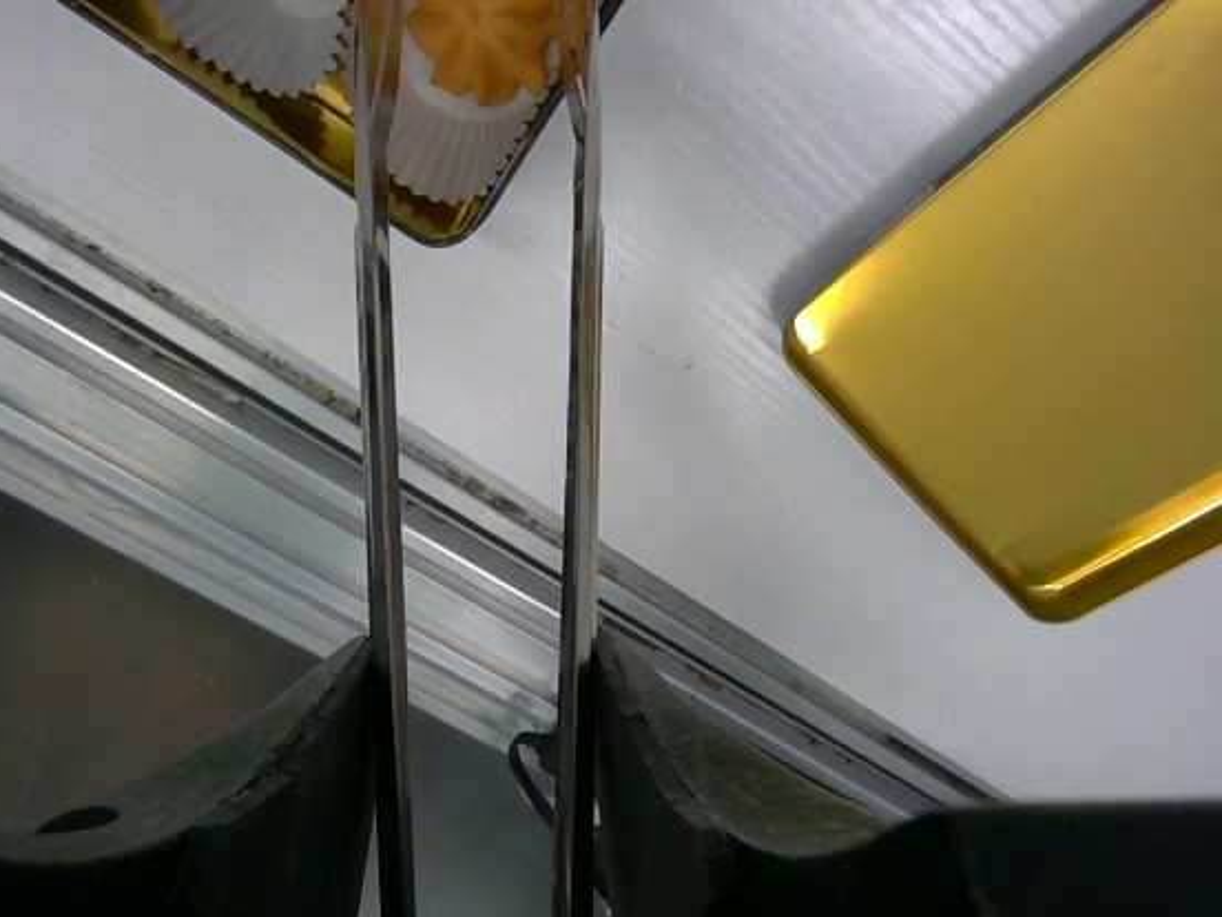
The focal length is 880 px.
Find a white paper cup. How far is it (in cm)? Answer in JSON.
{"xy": [275, 45], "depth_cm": 22.5}
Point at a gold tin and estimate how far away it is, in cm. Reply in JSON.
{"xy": [1017, 348], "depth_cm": 28.2}
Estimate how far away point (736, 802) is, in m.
0.077
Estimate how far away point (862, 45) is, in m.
0.238
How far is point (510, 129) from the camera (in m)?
0.238
